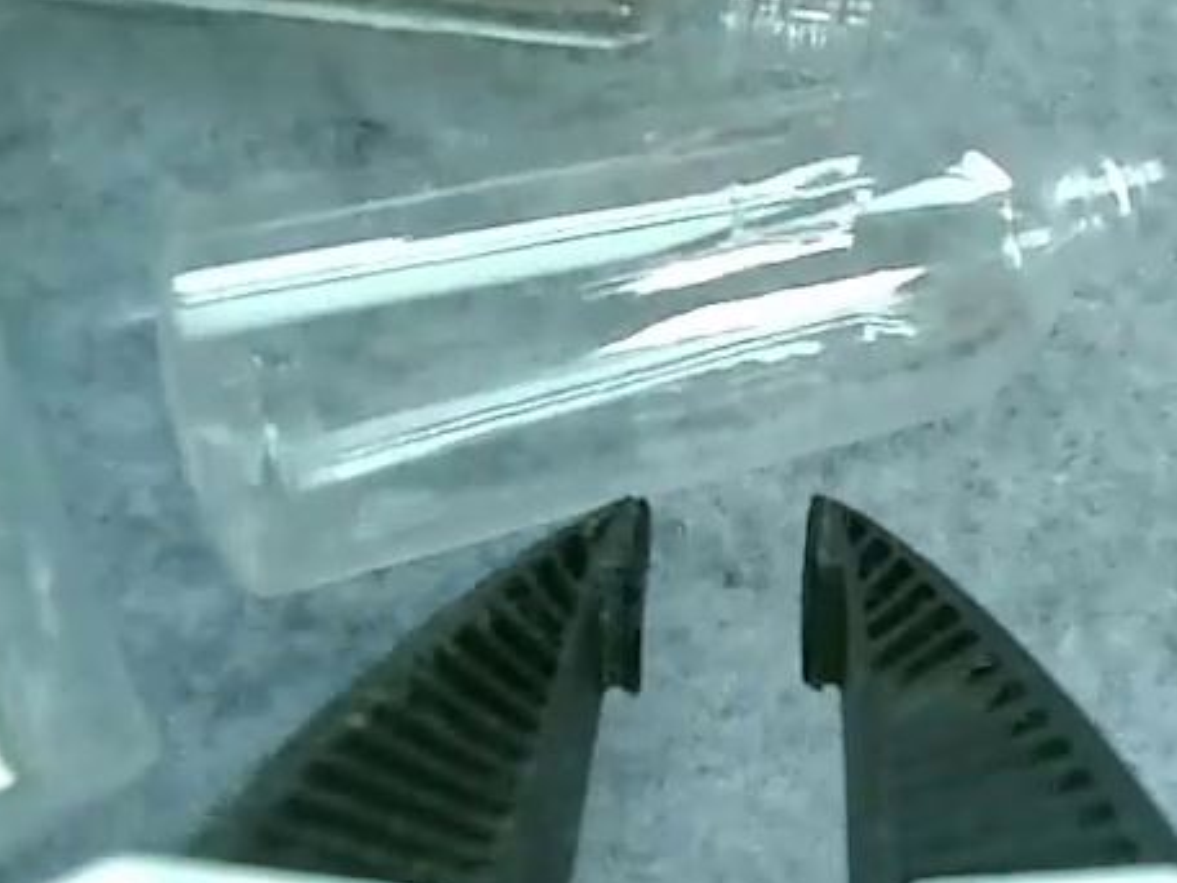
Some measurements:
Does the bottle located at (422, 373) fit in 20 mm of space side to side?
no
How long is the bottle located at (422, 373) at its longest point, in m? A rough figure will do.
around 0.12 m
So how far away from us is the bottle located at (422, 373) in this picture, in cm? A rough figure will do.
around 14 cm
